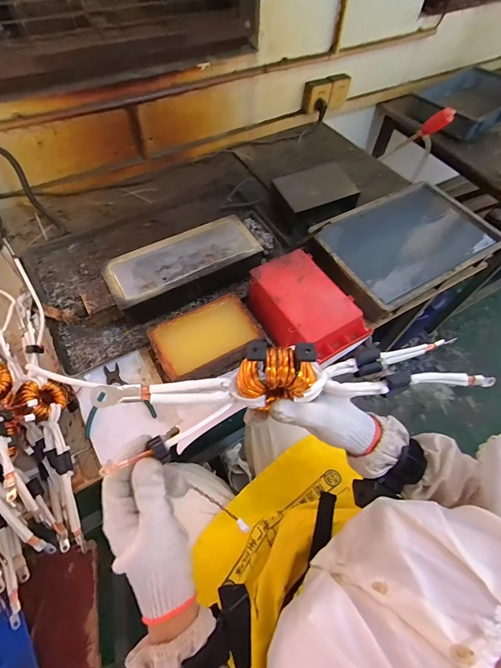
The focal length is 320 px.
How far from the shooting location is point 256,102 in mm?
1116

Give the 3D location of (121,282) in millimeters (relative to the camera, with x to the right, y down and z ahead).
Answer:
(-271, -107, 670)

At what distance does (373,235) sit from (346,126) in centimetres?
54.6

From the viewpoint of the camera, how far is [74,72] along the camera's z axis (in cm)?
80.5

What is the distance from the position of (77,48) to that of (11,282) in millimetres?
593

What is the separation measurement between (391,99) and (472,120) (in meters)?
0.34

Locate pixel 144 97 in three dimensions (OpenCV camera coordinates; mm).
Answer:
(-308, -684, 926)

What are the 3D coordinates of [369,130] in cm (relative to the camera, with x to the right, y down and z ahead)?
(55.4, -94.2, 148.3)

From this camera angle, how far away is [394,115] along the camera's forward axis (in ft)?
4.42

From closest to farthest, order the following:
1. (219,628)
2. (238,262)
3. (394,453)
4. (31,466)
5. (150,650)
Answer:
1. (150,650)
2. (219,628)
3. (394,453)
4. (31,466)
5. (238,262)

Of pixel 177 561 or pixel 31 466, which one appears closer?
pixel 177 561

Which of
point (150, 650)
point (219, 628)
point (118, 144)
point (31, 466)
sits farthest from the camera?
point (118, 144)

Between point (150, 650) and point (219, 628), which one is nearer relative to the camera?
point (150, 650)

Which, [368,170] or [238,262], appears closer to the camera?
[238,262]

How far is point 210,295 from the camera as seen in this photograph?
29.71 inches

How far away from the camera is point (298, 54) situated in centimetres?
102.7

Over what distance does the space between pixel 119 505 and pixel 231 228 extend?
24.88 inches

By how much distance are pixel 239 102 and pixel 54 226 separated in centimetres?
73.6

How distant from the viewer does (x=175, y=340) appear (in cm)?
62.5

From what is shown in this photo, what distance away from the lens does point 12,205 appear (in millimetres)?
918

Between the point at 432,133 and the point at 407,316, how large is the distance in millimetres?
692

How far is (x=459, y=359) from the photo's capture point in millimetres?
1705

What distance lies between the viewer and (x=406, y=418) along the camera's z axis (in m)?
1.52
